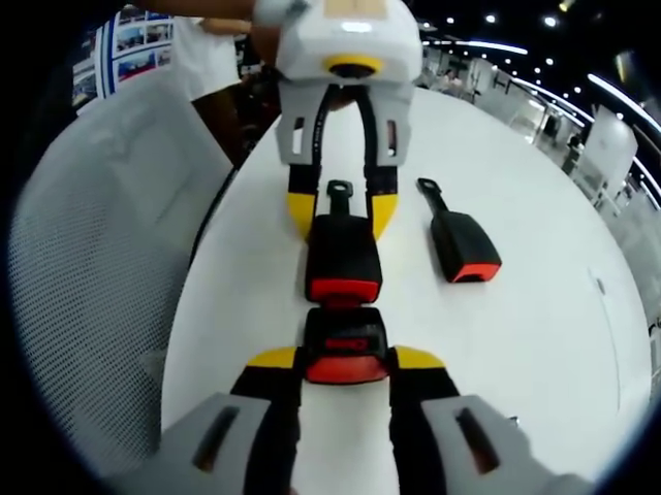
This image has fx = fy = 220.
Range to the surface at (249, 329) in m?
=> Approx. 0.137 metres
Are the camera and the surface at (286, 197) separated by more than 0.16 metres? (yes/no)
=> Yes
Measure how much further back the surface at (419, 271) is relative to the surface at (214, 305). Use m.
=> Approx. 0.030 metres
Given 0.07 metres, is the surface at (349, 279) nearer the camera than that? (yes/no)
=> No
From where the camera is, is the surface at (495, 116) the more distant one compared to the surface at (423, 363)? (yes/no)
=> Yes
